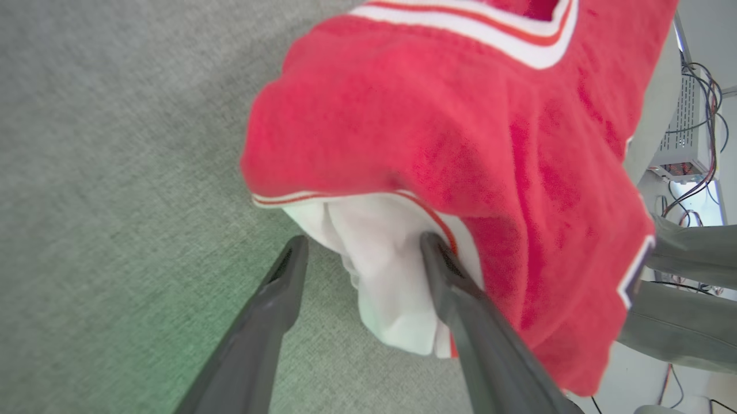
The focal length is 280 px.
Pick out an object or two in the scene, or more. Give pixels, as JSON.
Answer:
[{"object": "metal box", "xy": [685, 138]}, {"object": "white cuff", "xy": [392, 287]}, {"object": "red garment", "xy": [432, 133]}]

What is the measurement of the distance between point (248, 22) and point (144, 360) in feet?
0.408

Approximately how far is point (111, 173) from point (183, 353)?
0.065m

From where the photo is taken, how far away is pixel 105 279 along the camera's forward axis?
3.44 inches

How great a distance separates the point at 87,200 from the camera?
0.280 feet

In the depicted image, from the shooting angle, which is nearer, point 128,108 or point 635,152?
point 128,108

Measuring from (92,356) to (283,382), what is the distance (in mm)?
65

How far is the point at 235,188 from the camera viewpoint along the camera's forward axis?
0.332 feet

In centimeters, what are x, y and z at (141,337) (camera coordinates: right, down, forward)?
(-7.5, 4.6, 9.2)

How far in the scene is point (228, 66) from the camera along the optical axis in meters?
0.100

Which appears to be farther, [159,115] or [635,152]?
[635,152]

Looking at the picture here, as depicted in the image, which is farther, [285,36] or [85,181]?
[285,36]

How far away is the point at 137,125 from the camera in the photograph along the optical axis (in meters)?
0.090

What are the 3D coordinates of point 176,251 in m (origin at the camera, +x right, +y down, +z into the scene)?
(-0.065, 0.018, 0.095)

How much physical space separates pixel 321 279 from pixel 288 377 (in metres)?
0.042

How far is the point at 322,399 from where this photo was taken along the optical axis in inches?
4.79

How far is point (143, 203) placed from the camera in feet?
0.298

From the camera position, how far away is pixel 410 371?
141 mm
